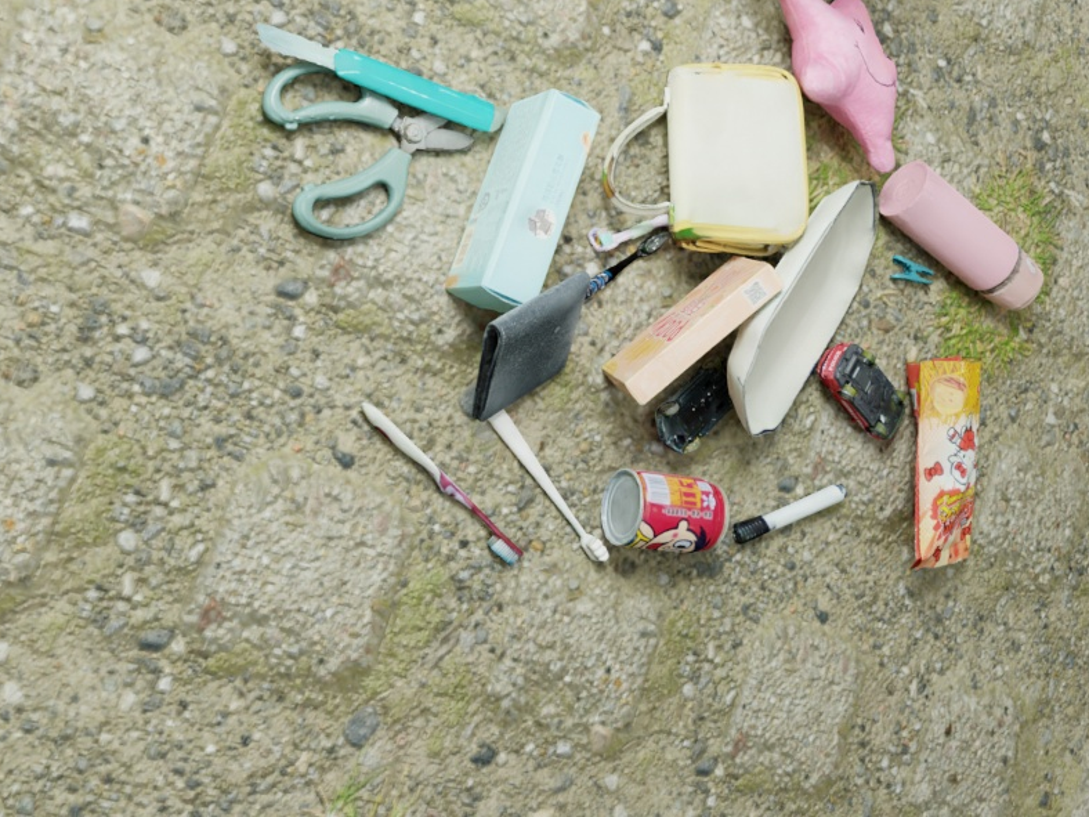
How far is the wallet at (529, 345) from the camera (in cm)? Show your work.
Opposite edges: (588, 274), (473, 418)
Real size across the line of sight ≈ 14.5 cm
Size in the image = sqrt((588 - 473)^2 + (418 - 274)^2) = 184 px
Focal length ≈ 1270 px
Distance = focal length * real size / size in the image = 1270 * 14.5 / 184 = 100.1 cm
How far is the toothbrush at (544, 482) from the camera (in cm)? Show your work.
Opposite edges: (494, 413), (605, 563)
Real size across the line of sight ≈ 15.5 cm
Size in the image = sqrt((605 - 494)^2 + (563 - 413)^2) = 187 px
Distance = focal length * real size / size in the image = 1270 * 15.5 / 187 = 105.3 cm
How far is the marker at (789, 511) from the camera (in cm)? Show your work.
Opposite edges: (733, 536), (846, 491)
Real size across the line of sight ≈ 11.5 cm
Size in the image = sqrt((846 - 733)^2 + (536 - 491)^2) = 122 px
Distance = focal length * real size / size in the image = 1270 * 11.5 / 122 = 119.7 cm
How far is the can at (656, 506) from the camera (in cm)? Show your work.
Opposite edges: (601, 505), (728, 520)
Real size across the line of sight ≈ 11.1 cm
Size in the image = sqrt((728 - 601)^2 + (520 - 505)^2) = 128 px
Distance = focal length * real size / size in the image = 1270 * 11.1 / 128 = 110.1 cm
